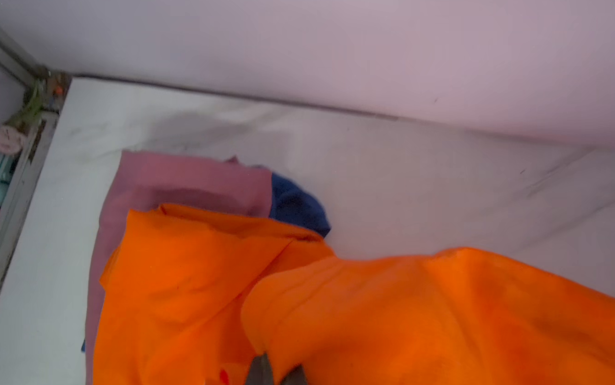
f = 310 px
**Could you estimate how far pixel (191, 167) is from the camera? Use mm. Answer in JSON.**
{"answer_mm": 303}

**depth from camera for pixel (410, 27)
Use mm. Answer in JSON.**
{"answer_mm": 286}

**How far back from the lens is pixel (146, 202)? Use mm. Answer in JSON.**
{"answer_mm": 290}

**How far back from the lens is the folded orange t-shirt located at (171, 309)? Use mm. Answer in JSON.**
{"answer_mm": 249}

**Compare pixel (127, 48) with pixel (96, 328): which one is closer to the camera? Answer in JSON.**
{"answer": "pixel (96, 328)"}

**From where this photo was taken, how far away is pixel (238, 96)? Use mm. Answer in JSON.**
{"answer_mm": 416}

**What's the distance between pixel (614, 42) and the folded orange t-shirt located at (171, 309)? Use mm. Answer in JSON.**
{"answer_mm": 422}

